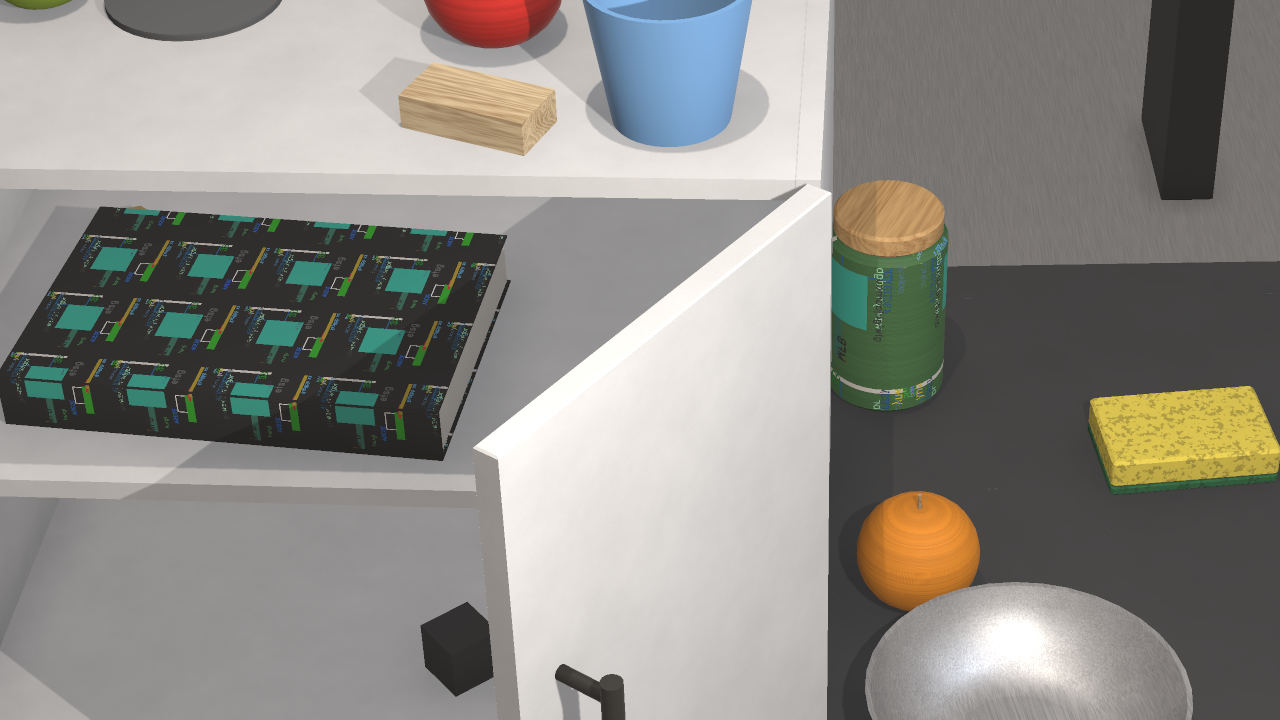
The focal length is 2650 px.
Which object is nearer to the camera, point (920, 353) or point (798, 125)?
point (798, 125)

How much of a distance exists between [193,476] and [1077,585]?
55.6 cm

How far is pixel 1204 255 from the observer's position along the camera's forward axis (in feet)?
10.723

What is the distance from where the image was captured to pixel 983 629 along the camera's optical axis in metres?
1.559

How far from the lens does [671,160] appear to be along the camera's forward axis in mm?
1275

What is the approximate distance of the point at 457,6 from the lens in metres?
1.329

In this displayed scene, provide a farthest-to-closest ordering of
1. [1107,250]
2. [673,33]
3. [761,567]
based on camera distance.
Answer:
[1107,250] > [761,567] > [673,33]

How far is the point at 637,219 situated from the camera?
1590 mm

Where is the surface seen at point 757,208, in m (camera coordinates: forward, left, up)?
(1.595, -0.071, 0.091)

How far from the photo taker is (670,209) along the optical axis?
1598 millimetres

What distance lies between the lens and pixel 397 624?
160.0 centimetres

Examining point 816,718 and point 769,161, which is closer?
point 769,161

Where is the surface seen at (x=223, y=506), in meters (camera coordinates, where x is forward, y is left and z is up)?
(1.696, 0.267, -0.094)

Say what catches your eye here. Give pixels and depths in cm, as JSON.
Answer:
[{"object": "book", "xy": [260, 333], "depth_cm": 145.4}]

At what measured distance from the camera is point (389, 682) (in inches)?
61.40

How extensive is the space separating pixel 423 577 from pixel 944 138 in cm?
199.6

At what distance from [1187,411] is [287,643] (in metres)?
0.597

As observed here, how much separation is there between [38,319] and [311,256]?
0.514 ft
